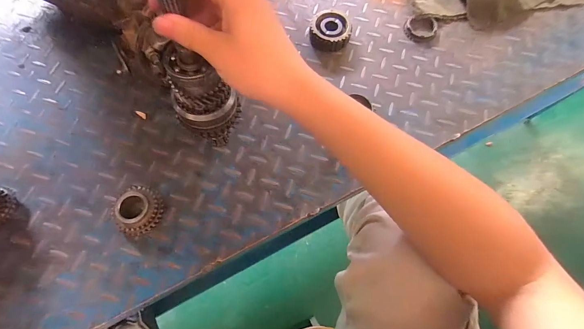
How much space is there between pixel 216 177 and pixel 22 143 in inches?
11.47

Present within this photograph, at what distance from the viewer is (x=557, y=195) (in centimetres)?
114.7

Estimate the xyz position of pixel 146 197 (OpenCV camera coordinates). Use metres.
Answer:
(-0.186, 0.042, 0.351)

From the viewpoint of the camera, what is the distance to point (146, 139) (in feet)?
1.349

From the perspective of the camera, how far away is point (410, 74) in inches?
18.37

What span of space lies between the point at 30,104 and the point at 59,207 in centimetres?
18.6

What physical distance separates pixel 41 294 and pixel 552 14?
34.26 inches

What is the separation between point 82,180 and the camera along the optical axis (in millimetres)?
381

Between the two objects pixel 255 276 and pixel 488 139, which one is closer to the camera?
pixel 255 276

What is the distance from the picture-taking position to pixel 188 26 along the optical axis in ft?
0.710

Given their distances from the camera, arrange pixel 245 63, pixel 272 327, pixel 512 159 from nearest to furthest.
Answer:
pixel 245 63, pixel 272 327, pixel 512 159

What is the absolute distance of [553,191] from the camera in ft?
3.795

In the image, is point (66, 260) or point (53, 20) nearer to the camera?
point (66, 260)

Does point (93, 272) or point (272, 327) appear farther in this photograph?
point (272, 327)

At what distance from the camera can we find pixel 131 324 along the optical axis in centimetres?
59.7

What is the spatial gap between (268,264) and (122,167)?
0.718 metres

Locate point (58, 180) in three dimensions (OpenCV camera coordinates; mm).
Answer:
(-325, 22, 379)

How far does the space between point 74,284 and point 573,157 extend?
147.0cm

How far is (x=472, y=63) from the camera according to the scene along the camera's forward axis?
479 millimetres

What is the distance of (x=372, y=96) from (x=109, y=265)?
43.9 cm

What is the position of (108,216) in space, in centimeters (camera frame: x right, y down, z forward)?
(-24.6, 7.0, 36.6)

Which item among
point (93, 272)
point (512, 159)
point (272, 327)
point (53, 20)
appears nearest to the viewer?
point (93, 272)

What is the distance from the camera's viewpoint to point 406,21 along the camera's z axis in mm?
500
